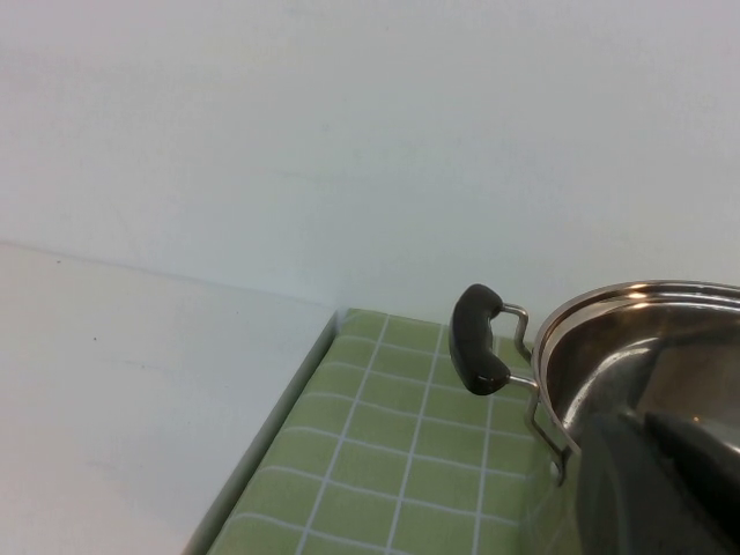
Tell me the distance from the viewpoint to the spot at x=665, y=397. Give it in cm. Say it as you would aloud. Forty-six centimetres
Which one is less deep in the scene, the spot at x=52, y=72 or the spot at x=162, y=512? The spot at x=162, y=512
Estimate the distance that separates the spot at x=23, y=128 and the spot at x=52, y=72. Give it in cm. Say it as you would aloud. Seven centimetres
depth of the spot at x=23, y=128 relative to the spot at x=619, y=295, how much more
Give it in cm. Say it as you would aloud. Twenty-five centimetres
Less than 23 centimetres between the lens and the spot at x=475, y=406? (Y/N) N
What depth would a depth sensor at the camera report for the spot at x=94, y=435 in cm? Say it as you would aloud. Fifty-two centimetres
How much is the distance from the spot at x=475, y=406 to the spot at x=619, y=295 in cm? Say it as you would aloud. Seventeen centimetres
